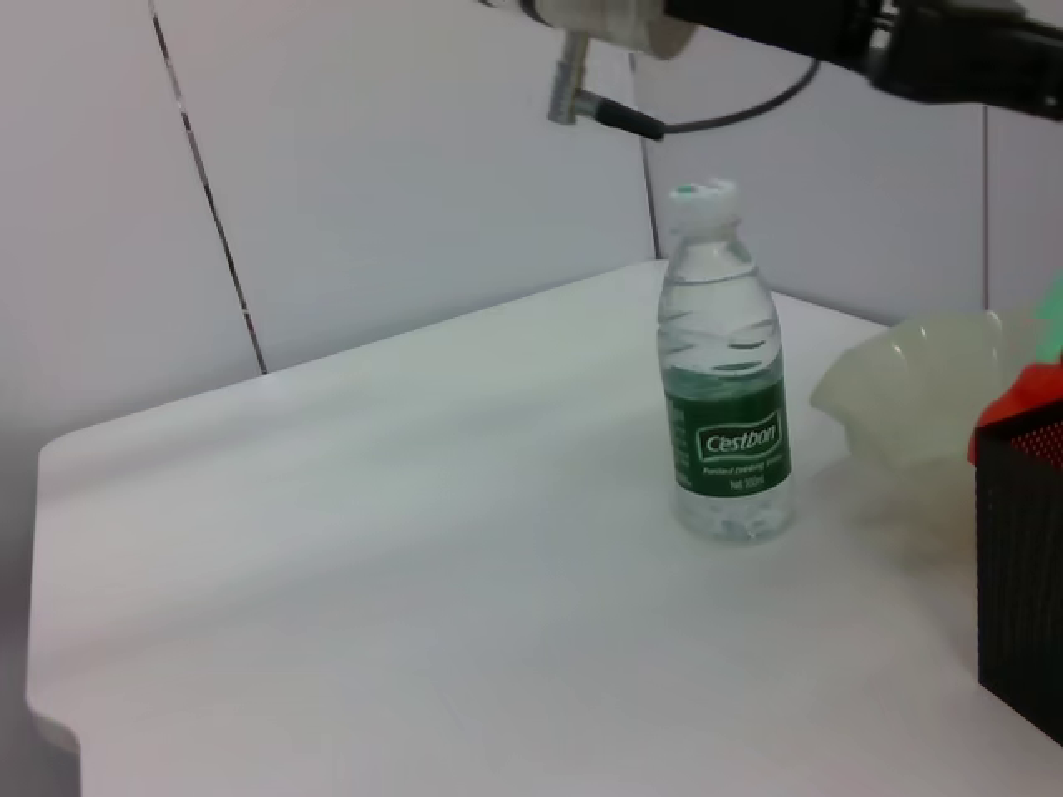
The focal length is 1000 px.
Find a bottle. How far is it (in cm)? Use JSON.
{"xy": [721, 391], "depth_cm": 47.6}
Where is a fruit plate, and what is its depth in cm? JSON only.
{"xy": [919, 409], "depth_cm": 57.0}
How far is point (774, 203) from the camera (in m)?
0.828
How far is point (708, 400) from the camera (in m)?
0.479
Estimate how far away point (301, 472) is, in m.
0.685
